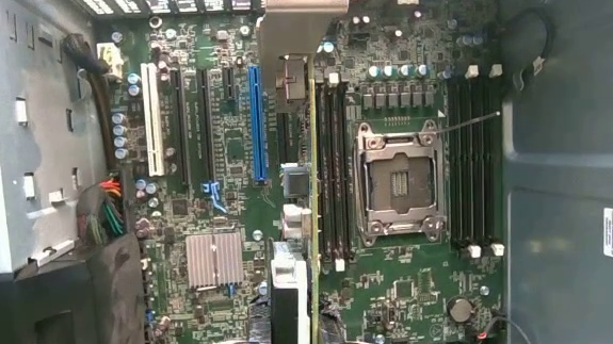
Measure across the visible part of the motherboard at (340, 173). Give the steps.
Actual size ≈ 30.5 cm
Edges: (134, 200), (499, 153)
Size in the image = √((499 - 134)² + (200 - 153)²) = 368 px
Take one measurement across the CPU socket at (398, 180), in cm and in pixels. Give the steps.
Actual size ≈ 8.3 cm
Edges: (397, 133), (401, 233)
Size in the image = √((401 - 397)² + (233 - 133)²) = 100 px
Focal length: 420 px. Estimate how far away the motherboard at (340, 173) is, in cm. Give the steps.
Depth = focal length × actual size / size in the image = 420 × 30.5 / 368 = 34.8 cm
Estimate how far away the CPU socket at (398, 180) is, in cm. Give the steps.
Depth = focal length × actual size / size in the image = 420 × 8.3 / 100 = 34.9 cm
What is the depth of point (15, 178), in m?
0.203
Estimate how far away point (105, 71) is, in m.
0.286
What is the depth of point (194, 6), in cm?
31.4
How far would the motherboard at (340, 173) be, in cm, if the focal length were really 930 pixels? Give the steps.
Depth = focal length × actual size / size in the image = 930 × 30.5 / 368 = 77.1 cm
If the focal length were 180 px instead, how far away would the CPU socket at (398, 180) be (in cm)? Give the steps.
Depth = focal length × actual size / size in the image = 180 × 8.3 / 100 = 14.9 cm
